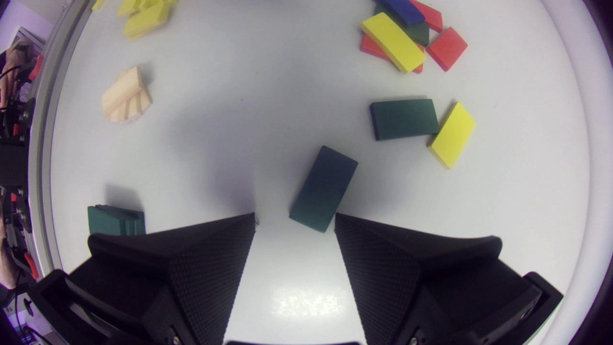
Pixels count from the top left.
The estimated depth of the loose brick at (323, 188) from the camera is 0.113 m.
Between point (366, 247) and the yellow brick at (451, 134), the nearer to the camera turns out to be point (366, 247).
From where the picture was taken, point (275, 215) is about 0.118 m away.
